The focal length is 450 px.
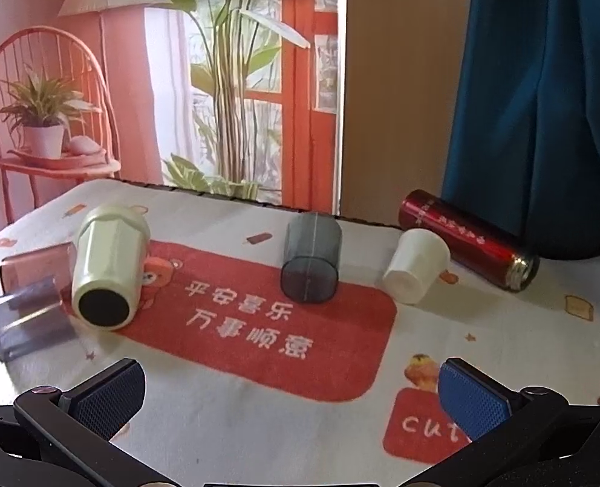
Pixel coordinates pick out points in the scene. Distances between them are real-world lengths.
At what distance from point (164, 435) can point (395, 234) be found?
41.5 centimetres

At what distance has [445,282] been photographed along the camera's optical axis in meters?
0.521

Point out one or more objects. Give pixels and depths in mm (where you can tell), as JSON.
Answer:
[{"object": "cream faceted cup", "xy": [109, 266], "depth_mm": 428}, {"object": "clear grey cup", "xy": [26, 320]}, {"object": "dark grey cup", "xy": [311, 260], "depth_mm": 471}, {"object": "red metal bottle", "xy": [467, 235], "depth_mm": 523}, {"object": "small white paper cup", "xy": [416, 266], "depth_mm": 468}, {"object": "clear brown cup", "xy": [35, 267]}]

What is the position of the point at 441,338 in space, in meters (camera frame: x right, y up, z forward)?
(0.144, -0.097, 0.438)

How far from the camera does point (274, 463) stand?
31.7cm

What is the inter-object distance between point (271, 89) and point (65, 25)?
497mm

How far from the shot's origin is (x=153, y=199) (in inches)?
28.40

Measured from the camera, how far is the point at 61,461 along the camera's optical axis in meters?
0.065

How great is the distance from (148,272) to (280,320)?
0.187 m

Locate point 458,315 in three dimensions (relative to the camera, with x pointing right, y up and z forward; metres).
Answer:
(0.174, -0.078, 0.470)

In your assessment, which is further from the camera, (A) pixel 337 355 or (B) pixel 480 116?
(B) pixel 480 116

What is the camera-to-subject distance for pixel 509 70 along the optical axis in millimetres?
461

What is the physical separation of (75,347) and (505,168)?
1.806 ft

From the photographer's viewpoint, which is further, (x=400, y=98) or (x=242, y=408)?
(x=400, y=98)

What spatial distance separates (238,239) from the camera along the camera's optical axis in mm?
612

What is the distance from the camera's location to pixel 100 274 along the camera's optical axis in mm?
416

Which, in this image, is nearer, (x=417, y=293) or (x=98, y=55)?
(x=417, y=293)

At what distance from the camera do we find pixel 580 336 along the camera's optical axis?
1.400ft
